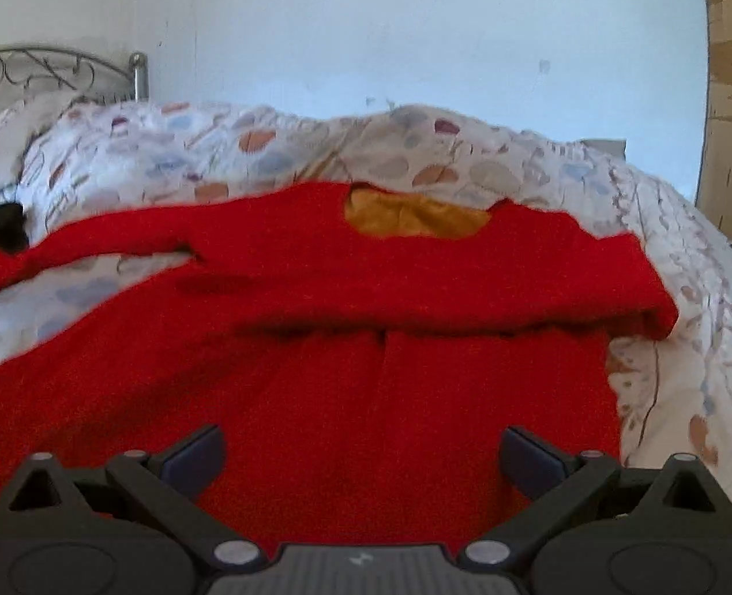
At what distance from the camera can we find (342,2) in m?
1.293

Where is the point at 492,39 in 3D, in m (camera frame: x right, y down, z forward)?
(0.422, -0.874, 1.207)

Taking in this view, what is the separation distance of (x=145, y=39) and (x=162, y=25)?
0.124m

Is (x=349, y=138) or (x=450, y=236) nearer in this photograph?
(x=450, y=236)

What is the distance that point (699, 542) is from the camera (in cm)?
4.4

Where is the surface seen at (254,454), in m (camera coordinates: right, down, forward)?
(-0.044, 0.062, 0.158)

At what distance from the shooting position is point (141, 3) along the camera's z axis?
1.474 metres

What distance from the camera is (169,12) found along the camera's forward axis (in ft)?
4.826

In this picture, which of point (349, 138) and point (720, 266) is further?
point (349, 138)

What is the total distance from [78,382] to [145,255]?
230 mm

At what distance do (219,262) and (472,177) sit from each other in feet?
1.145

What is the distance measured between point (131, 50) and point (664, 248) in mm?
2155

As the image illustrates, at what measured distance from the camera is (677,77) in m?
1.019

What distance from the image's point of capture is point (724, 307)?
0.278 m

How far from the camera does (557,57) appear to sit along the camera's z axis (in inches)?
45.62

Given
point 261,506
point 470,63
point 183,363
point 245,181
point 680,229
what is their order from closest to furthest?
point 261,506
point 183,363
point 680,229
point 245,181
point 470,63

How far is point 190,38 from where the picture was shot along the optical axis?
150.5 cm

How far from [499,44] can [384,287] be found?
134.7 cm

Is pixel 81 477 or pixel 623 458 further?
pixel 623 458

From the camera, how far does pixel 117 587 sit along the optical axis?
0.130 feet

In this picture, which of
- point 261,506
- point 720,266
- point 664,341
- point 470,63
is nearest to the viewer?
point 261,506

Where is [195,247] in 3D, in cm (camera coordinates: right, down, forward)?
(-15.9, -4.8, 37.7)

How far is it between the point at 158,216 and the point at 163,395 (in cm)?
34.2
